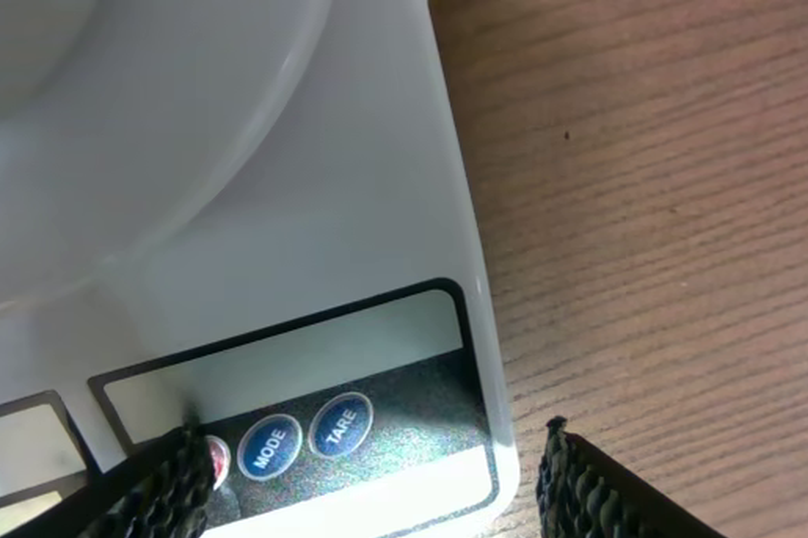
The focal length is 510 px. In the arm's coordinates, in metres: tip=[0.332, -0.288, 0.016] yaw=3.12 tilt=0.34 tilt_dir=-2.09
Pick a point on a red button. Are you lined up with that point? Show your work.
Red button: at (218, 458)
Where the gripper would land: (368, 448)
Error right in the picture ≈ -0.029 m
Error up in the picture ≈ 0.000 m
Picture right, in the arm's axes = (cos(yaw), sin(yaw)) = (cos(3.12), sin(3.12)) = (-1.000, 0.022)
Picture up, in the arm's axes = (-sin(yaw), cos(yaw)) = (-0.022, -1.000)
Move = error right × picture right + error up × picture up = -0.029 × (-1.000, 0.022) + 0.000 × (-0.022, -1.000) = (0.029, -0.001) m
New position = tip + move = (0.332, -0.288) + (0.029, -0.001) = (0.361, -0.289) m
Length of the move = √(0.029² + (-0.001)²) = 0.029 m
Lined up (within 0.02 m)? 0.029 ≥ 0.02, so no
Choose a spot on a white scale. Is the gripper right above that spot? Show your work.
White scale: at (391, 204)
Where the gripper would land: (368, 448)
Error right in the picture ≈ 0.003 m
Error up in the picture ≈ 0.048 m
Picture right, in the arm's axes = (cos(yaw), sin(yaw)) = (cos(3.12), sin(3.12)) = (-1.000, 0.022)
Picture up, in the arm's axes = (-sin(yaw), cos(yaw)) = (-0.022, -1.000)
Move = error right × picture right + error up × picture up = 0.003 × (-1.000, 0.022) + 0.048 × (-0.022, -1.000) = (-0.004, -0.048) m
New position = tip + move = (0.332, -0.288) + (-0.004, -0.048) = (0.328, -0.336) m
Length of the move = √((-0.004)² + (-0.048)²) = 0.048 m
Lined up (within 0.02 m)? 0.048 ≥ 0.02, so no
